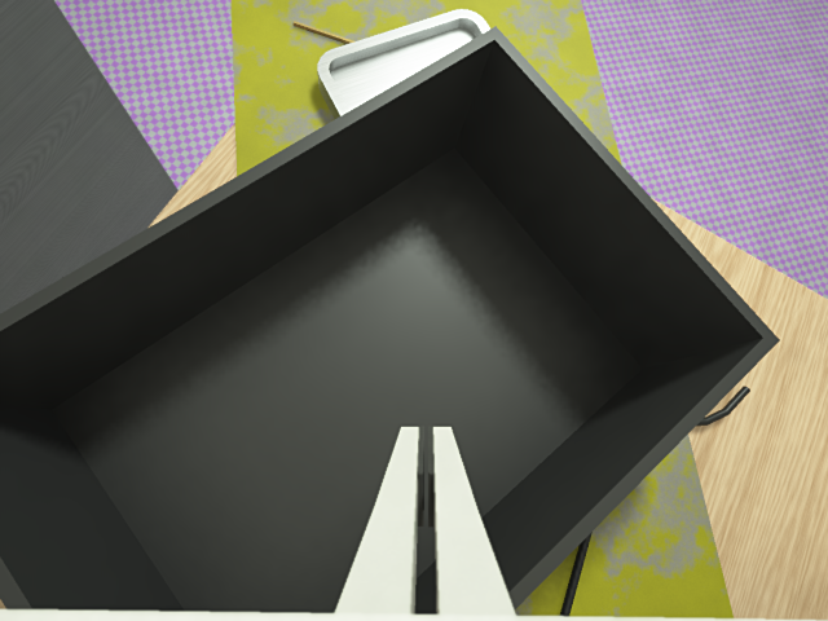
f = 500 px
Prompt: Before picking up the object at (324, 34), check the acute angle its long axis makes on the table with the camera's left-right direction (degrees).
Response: 16

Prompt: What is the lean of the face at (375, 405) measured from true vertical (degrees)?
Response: 90

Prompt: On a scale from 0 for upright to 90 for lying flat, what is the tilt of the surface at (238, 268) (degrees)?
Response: 0

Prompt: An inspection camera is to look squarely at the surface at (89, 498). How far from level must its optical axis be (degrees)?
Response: 0

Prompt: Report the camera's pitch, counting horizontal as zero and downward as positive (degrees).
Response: 73

